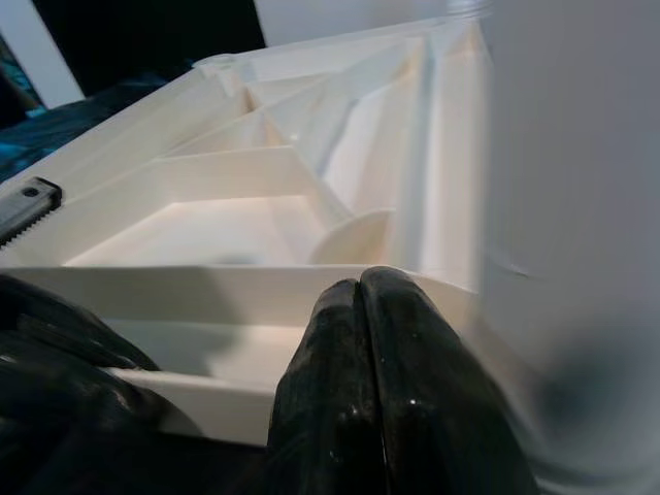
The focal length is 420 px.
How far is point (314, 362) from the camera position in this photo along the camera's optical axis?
0.216ft

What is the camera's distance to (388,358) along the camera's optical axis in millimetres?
63

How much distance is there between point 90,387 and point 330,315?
0.077 metres

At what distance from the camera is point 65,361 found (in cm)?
11.1

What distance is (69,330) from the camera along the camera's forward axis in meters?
0.124

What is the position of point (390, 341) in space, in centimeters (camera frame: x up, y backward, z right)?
(-1.6, -6.6, 0.9)

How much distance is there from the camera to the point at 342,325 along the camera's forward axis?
7.1 centimetres

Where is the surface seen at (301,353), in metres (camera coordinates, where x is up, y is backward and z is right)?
(-0.019, -0.072, -0.005)

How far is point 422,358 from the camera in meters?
0.062

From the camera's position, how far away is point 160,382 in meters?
0.117

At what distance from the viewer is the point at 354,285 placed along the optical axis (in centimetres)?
9.4

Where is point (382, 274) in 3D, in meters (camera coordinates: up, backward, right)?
(-0.007, -0.088, 0.011)

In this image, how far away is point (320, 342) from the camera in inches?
2.71
